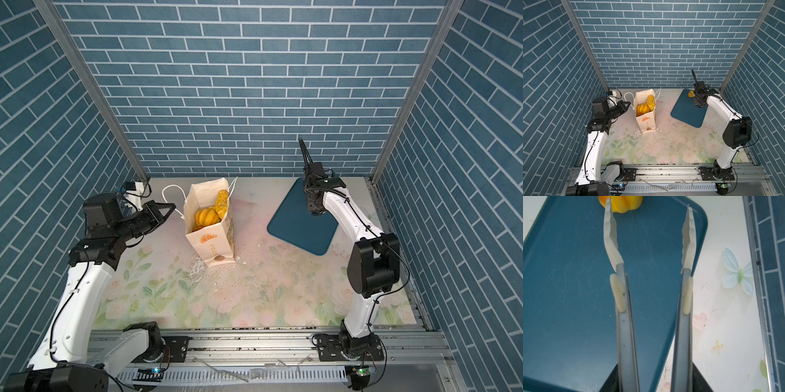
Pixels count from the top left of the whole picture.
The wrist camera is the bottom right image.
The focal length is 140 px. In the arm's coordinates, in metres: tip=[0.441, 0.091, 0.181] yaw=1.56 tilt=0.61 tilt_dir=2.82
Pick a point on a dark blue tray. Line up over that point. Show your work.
Dark blue tray: at (556, 298)
Spot straight below the gripper: (632, 329)
Offset right in the image ≈ -0.120 m
Offset up in the image ≈ 0.051 m
Image right, in the arm's axes = (cos(yaw), sin(yaw)) = (cos(1.56), sin(1.56)) = (0.011, 1.000)
Image up, in the arm's axes = (-sin(yaw), cos(yaw)) = (-1.000, 0.011)
Move = offset right × image right + offset up × image up = -0.120 × (0.011, 1.000) + 0.051 × (-1.000, 0.011) = (-0.052, -0.119) m
New position = tip + move = (0.441, 0.091) + (-0.052, -0.119) = (0.389, -0.028) m
Distance to move = √((-0.052)² + (-0.119)²) = 0.130 m
Lined up before the move (within 0.02 m)? 0.130 ≥ 0.02, so no
